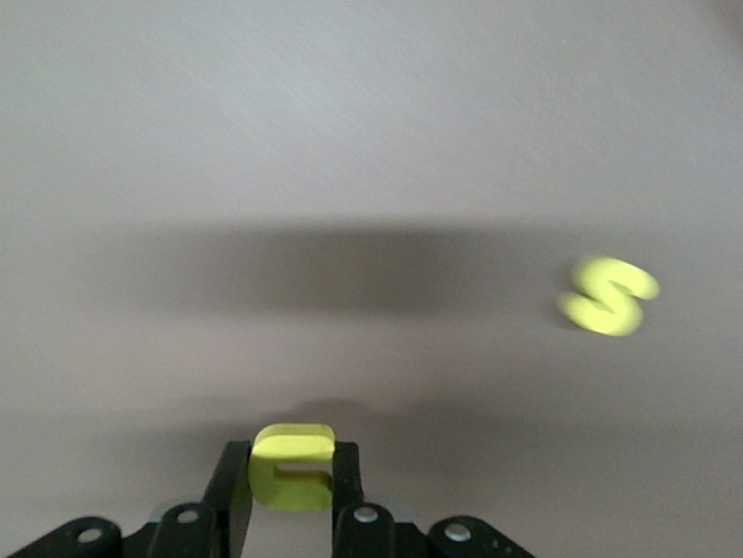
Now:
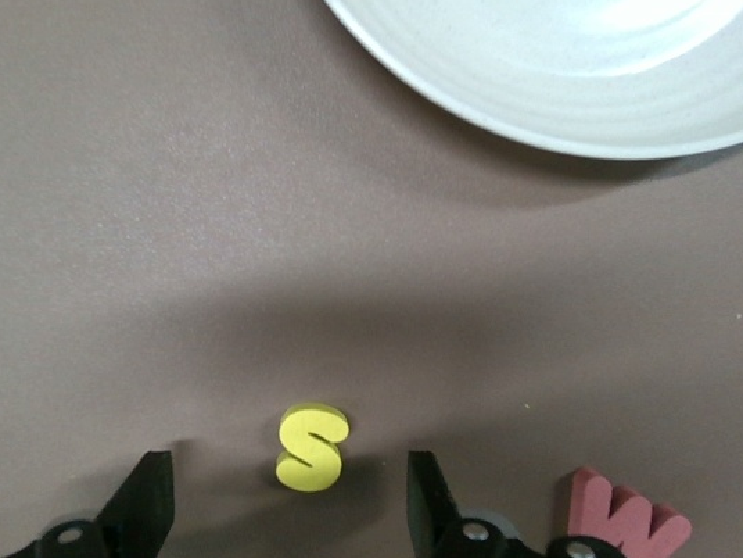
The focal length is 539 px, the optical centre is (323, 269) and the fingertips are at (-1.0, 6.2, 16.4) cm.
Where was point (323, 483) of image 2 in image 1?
[624, 329]
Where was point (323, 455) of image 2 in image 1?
[628, 306]
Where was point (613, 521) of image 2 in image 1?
out of view
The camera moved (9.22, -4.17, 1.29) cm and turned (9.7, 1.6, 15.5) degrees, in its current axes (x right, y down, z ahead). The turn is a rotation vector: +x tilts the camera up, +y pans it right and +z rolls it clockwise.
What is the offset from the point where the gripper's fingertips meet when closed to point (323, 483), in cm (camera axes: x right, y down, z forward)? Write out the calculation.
Match in image 1: (624, 329)
Lens distortion: small
Corrected for the turn = (624, 329) rotated by (-9.7, -1.6, -15.5) degrees = (628, 339)
Disparity in x = 628 - 323 = 305 px
Pixels from centre = 628 - 323 = 305 px
Depth = (focal length × move right - pixels from centre × move ahead) / disparity = (539 × 9.22 - 305 × 1.29) / 305 = (4969.58 - 393.45) / 305 = 4576.13 / 305 = 15.0 cm
Right of the camera = (x - centre x) × depth / focal length = (323 - 323) × 15.0 / 539 = 0.0 cm
Down from the camera = (y - centre y) × depth / focal length = (483 - 269) × 15.0 / 539 = 6.0 cm
Offset = (right, down, depth) - fingertips = (0.0, 6.0, 15.0) - (-1.0, 6.2, 16.4) = (1.0, -0.2, -1.4) cm
Between the fingers? yes
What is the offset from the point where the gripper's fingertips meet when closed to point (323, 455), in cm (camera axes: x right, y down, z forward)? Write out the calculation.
Match in image 1: (628, 306)
Lens distortion: small
Corrected for the turn = (628, 306) rotated by (-9.7, -1.6, -15.5) degrees = (623, 315)
Disparity in x = 623 - 323 = 300 px
Pixels from centre = 623 - 323 = 300 px
Depth = (focal length × move right - pixels from centre × move ahead) / disparity = (539 × 9.22 - 300 × 1.29) / 300 = (4969.58 - 387) / 300 = 4582.58 / 300 = 15.3 cm
Right of the camera = (x - centre x) × depth / focal length = (323 - 323) × 15.3 / 539 = 0.0 cm
Down from the camera = (y - centre y) × depth / focal length = (455 - 269) × 15.3 / 539 = 5.3 cm
Offset = (right, down, depth) - fingertips = (0.0, 5.3, 15.3) - (-1.0, 6.2, 16.4) = (1.0, -0.9, -1.1) cm
Between the fingers? yes
